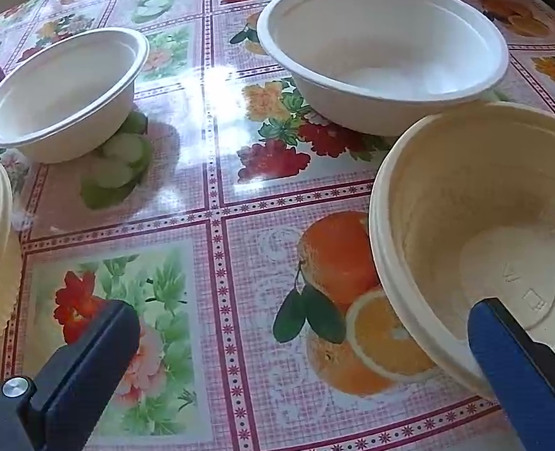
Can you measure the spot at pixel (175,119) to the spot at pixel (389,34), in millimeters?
~164 millimeters
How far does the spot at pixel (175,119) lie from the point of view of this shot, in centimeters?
~24.7 centimeters
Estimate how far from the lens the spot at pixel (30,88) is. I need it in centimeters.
~24.4 centimeters
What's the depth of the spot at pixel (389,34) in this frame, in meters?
~0.252 meters
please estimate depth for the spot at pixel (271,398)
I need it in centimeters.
~14.9 centimeters
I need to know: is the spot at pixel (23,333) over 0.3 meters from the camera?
No
